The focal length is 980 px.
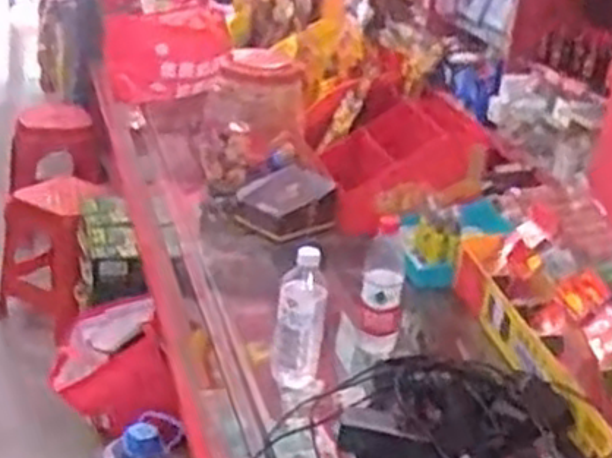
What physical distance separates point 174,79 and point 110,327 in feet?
2.337

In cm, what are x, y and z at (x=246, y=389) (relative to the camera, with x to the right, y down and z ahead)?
(-11.0, 29.9, 180.3)

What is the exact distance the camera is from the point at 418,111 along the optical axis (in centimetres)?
206.7

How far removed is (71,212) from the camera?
110.76 inches

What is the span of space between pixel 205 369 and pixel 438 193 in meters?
0.566

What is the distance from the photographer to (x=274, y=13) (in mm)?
2762

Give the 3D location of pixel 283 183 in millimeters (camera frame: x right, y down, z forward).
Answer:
(-46, -90, 2010)

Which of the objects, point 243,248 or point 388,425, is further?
point 243,248

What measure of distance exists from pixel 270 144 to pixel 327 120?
0.141 meters

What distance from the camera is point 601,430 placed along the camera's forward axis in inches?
52.92

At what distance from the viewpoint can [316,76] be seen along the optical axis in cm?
250.1

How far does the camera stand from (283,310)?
1403 mm

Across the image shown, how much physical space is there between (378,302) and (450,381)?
19.7 cm

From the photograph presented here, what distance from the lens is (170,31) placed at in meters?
2.519

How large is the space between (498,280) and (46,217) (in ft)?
5.209

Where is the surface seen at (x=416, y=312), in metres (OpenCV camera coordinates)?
(0.218, 0.165, 1.929)

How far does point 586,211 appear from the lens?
2.813m

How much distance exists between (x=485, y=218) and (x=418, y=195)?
0.327 meters

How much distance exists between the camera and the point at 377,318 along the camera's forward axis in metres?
1.528
